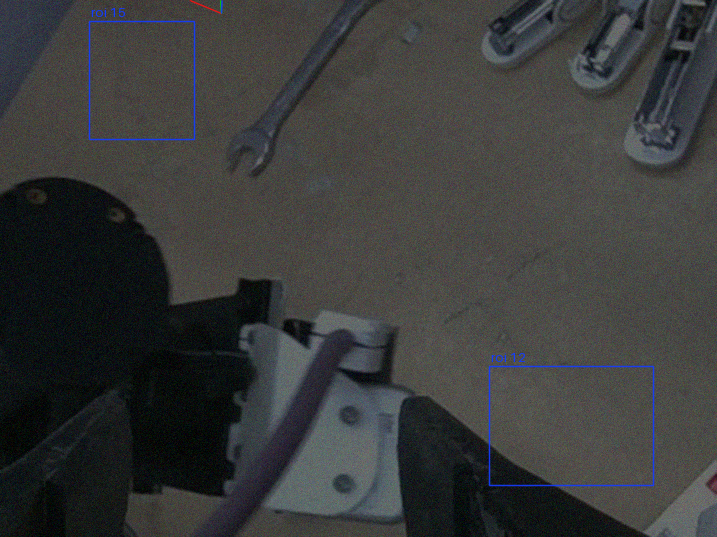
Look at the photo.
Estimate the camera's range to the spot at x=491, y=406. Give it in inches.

approximately 17.4 inches

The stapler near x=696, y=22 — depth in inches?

approximately 16.9 inches

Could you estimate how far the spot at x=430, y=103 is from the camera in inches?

approximately 20.3 inches

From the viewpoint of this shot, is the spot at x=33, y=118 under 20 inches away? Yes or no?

no

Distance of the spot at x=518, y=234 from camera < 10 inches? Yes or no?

no

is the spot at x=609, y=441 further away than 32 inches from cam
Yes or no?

no

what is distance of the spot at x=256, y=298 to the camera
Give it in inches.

approximately 11.7 inches

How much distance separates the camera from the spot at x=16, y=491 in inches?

approximately 3.7 inches

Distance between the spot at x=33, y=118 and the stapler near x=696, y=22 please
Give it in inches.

approximately 19.7 inches

